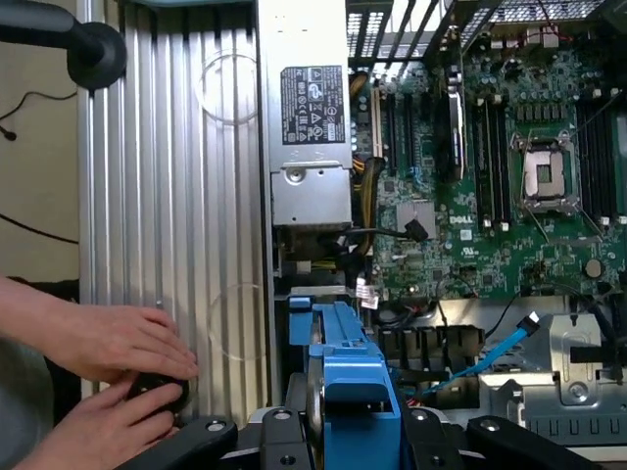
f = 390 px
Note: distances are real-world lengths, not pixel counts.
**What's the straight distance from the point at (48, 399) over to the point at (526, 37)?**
79.0 centimeters.

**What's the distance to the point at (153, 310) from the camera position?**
43.9 centimeters.

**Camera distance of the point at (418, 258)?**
45.4 centimeters.

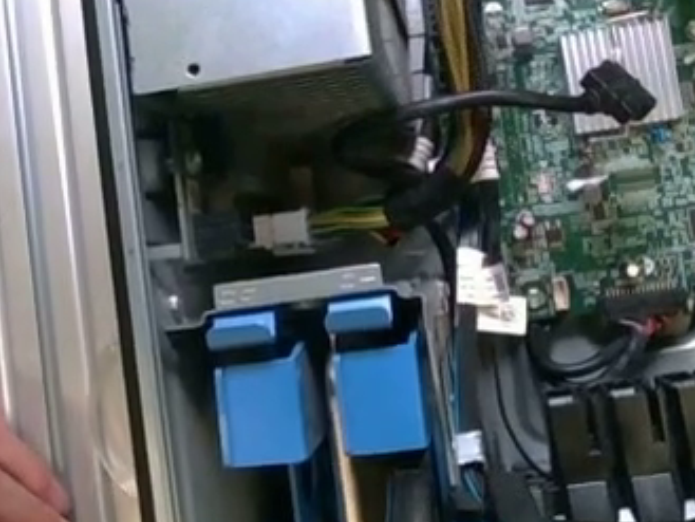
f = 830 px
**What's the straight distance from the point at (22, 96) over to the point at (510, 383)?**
27.0 centimeters.

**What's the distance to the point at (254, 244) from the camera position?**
27.5 centimeters.

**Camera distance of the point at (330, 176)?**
35.8 centimeters.

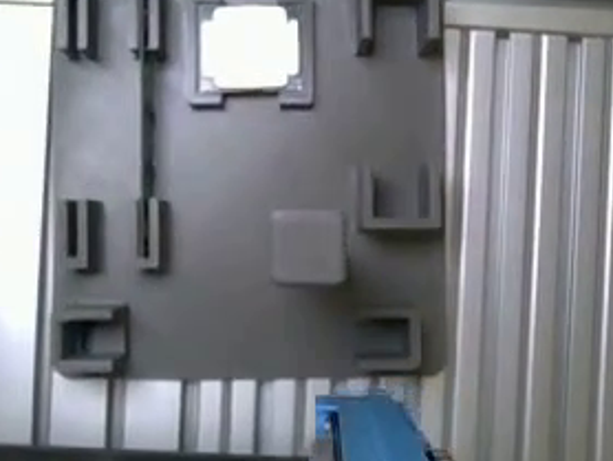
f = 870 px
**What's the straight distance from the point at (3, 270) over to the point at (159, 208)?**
9.5 centimeters.

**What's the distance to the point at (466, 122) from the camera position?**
47.3 centimeters.

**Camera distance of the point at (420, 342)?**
42.5 centimeters.

